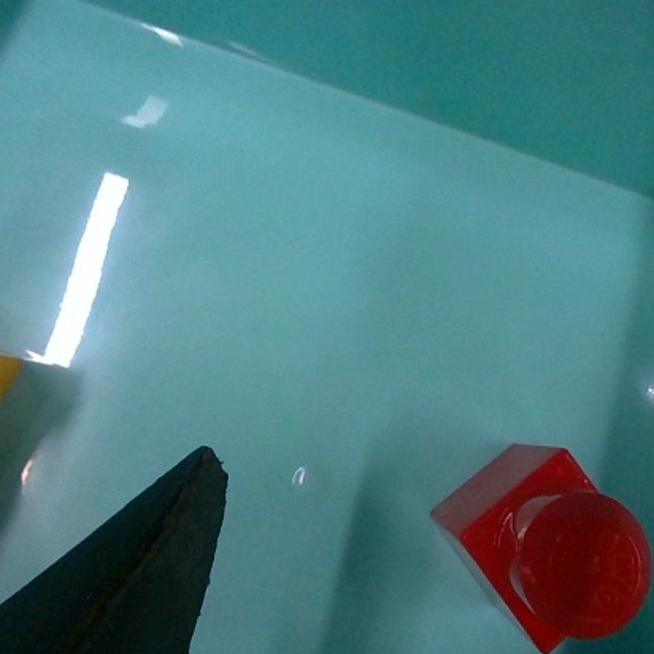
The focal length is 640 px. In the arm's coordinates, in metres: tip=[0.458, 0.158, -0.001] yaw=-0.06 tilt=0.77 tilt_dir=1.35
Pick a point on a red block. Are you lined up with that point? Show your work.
Red block: pixel (543, 540)
Where the gripper would land, going straight down: (419, 455)
Error right in the image ≈ 0.016 m
Error up in the image ≈ -0.015 m
Image right, in the arm's axes = (cos(yaw), sin(yaw)) = (cos(-0.06), sin(-0.06)) = (0.998, -0.060)
Image up, in the arm's axes = (-sin(yaw), cos(yaw)) = (0.060, 0.998)
Move = error right * image right + error up * image up = 0.016 * (0.998, -0.060) + (-0.015) * (0.060, 0.998) = (0.015, -0.016) m
Target = tip + move = (0.458, 0.158) + (0.015, -0.016) = (0.473, 0.142) m
Length of the move = sqrt(0.015^2 + (-0.016)^2) = 0.022 m
Lined up (within 0.02 m)? 0.022 >= 0.02, so no
